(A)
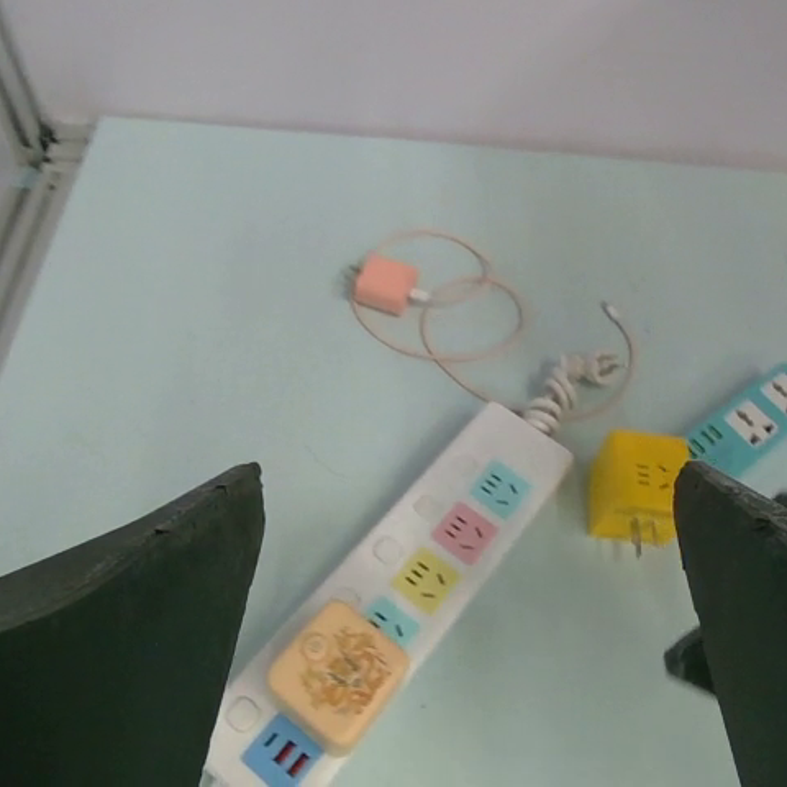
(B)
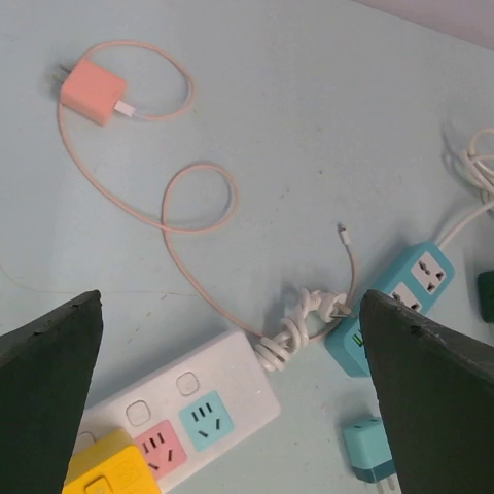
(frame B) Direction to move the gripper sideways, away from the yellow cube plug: right.
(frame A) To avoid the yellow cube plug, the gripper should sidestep left.
